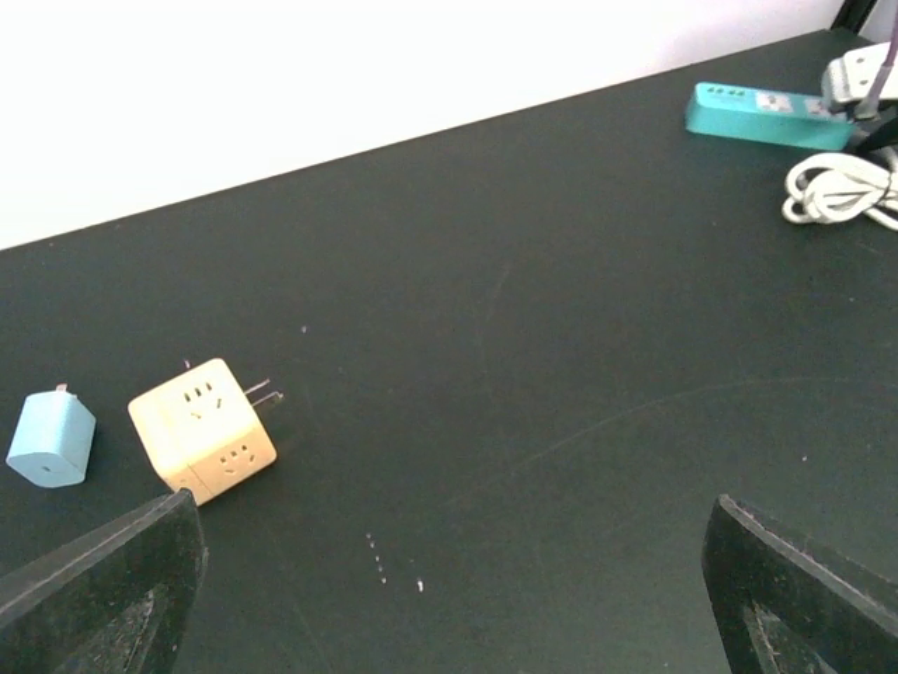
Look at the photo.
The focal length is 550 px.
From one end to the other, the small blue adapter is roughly 5.8 centimetres.
